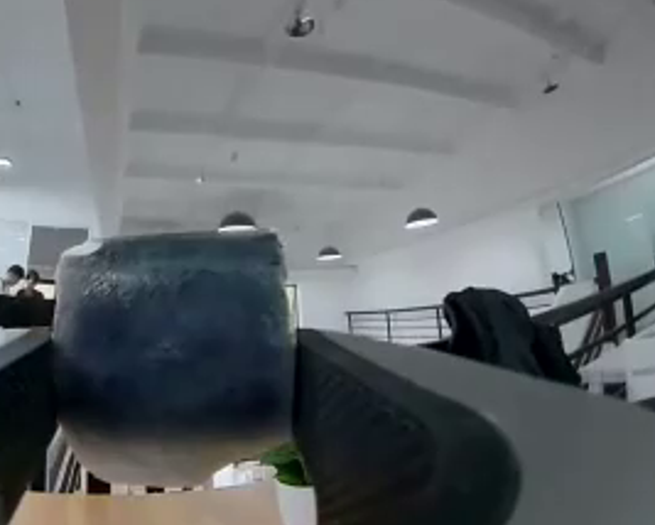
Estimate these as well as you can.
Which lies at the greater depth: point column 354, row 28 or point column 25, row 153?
Point column 25, row 153.

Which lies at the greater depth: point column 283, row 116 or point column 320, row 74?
Point column 283, row 116.

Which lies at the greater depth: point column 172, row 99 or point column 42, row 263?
Point column 42, row 263.

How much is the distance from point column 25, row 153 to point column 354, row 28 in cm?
522 cm.

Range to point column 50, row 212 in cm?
474 cm.

